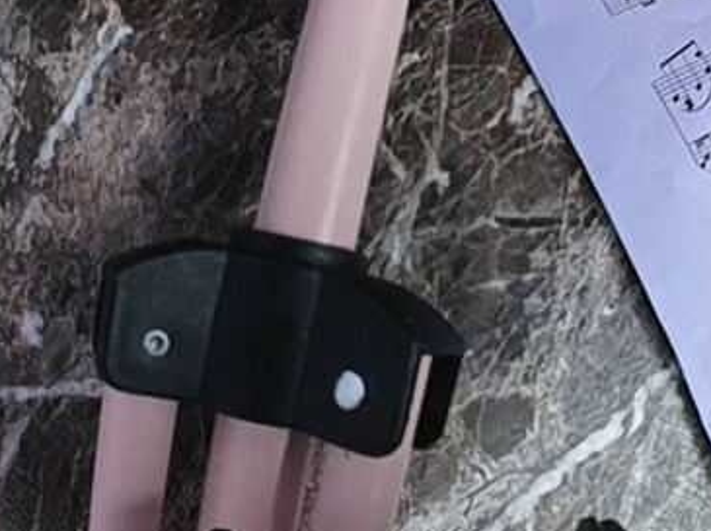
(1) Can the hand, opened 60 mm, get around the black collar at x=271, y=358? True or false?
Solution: True.
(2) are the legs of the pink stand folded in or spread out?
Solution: the legs look folded in, sitting close together side by side.
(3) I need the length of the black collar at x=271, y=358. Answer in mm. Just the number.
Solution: 59
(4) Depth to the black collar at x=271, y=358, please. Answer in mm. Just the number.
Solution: 101
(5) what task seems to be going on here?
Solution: maybe handling or setting up a stand
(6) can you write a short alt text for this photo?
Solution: a pink tubular stand with a black plastic joint lies on a dark marbled surface beside a sheet of printed music.
